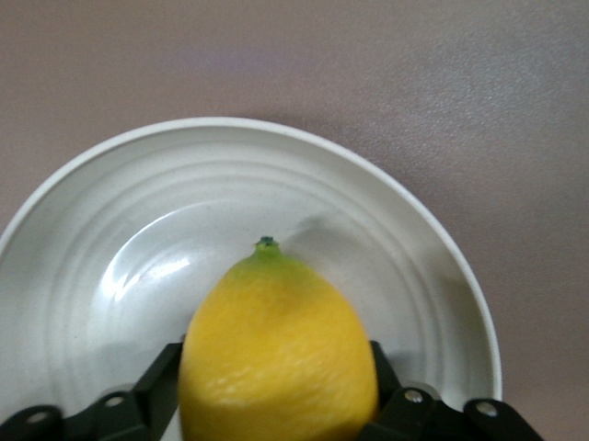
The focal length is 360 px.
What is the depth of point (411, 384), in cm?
13.3
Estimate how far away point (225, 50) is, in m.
0.140
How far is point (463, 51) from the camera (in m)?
0.132
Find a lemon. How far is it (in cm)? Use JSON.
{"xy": [277, 365], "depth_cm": 10.2}
